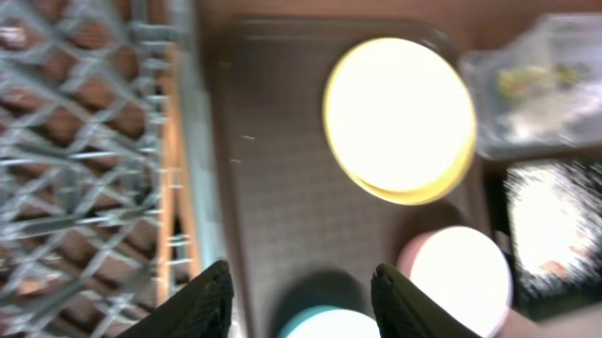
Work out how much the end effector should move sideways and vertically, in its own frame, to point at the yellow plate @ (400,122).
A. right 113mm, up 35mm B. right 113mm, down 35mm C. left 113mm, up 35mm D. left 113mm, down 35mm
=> B
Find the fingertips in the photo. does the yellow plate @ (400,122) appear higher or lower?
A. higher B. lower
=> A
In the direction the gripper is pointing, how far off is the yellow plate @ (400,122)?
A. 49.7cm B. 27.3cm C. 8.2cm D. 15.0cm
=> B
